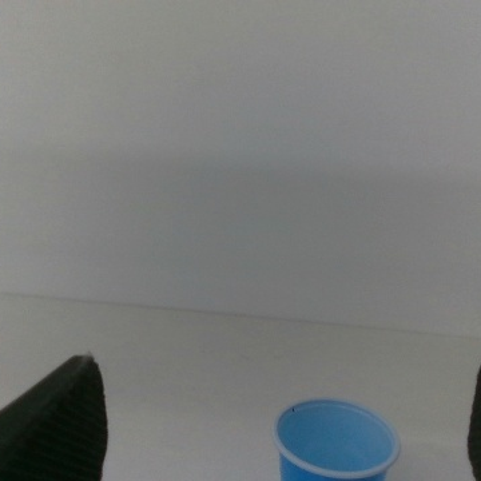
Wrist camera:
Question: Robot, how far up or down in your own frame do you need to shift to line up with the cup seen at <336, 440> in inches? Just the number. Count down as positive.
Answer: 6.6

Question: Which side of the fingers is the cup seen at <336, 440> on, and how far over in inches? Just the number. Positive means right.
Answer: 1.6

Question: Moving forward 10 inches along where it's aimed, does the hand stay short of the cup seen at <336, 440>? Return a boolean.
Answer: false

